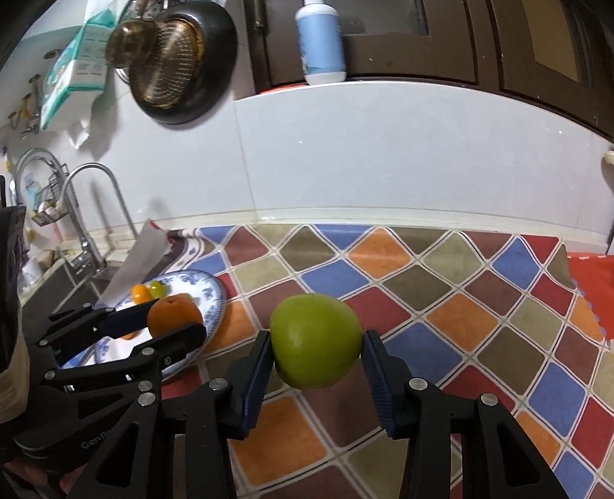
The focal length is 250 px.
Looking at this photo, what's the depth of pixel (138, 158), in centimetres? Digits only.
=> 41.1
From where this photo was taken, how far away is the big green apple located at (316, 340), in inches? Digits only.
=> 3.8
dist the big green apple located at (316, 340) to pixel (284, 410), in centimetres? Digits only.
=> 13.2
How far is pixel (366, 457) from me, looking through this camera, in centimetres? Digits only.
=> 13.5
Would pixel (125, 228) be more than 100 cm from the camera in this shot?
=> no
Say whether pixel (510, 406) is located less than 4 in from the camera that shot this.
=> no
